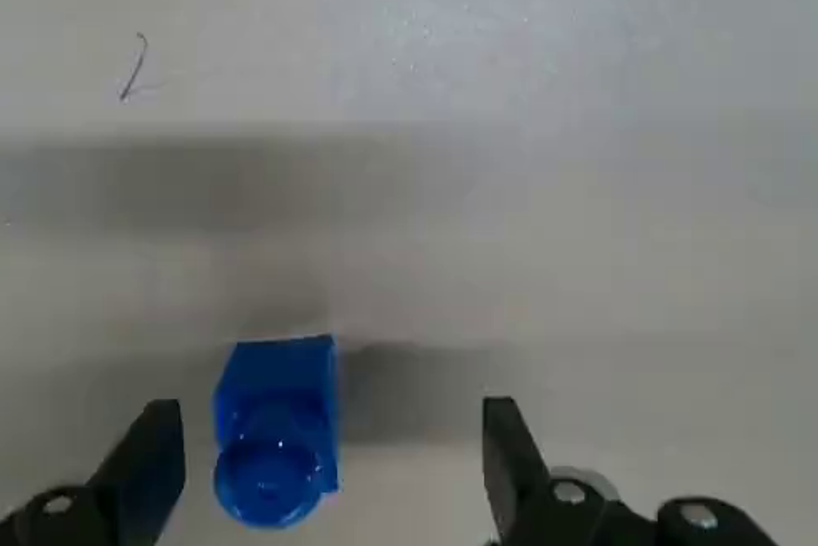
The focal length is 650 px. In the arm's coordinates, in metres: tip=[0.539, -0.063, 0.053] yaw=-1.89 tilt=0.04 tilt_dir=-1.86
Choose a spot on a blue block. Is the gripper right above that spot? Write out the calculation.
Blue block: pixel (274, 428)
Spot straight below the gripper: (338, 385)
Error right in the image ≈ -0.015 m
Error up in the image ≈ -0.001 m
Image right, in the arm's axes = (cos(yaw), sin(yaw)) = (cos(-1.89), sin(-1.89)) = (-0.314, -0.949)
Image up, in the arm's axes = (-sin(yaw), cos(yaw)) = (0.949, -0.314)
Move = error right · image right + error up · image up = -0.015 · (-0.314, -0.949) + (-0.001) · (0.949, -0.314) = (0.004, 0.015) m
Goal = tip + move = (0.539, -0.063) + (0.004, 0.015) = (0.543, -0.048) m
Length of the move = √(0.004² + 0.015²) = 0.016 m
Lined up (within 0.02 m)? 0.016 < 0.02, so yes
